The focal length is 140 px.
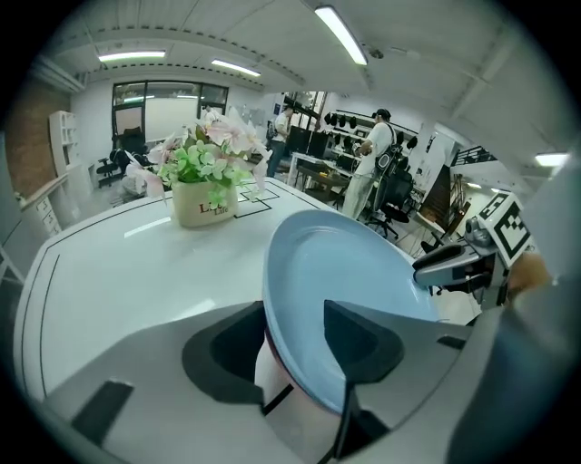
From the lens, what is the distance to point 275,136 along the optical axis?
2.325 m

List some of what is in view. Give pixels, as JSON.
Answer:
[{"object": "blue plate", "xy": [355, 271]}]

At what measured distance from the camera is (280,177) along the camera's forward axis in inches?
138.89

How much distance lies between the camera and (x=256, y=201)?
363 millimetres

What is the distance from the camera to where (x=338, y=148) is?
8.671ft

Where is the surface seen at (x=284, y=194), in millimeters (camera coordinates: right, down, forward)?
(-27, -128, 430)

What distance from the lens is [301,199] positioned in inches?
16.43

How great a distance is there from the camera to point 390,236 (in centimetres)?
221.7

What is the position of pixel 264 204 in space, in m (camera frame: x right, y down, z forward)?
(-0.076, -0.080, 0.359)

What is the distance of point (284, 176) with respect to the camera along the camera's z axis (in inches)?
143.36

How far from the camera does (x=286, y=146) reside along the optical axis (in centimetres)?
237.6
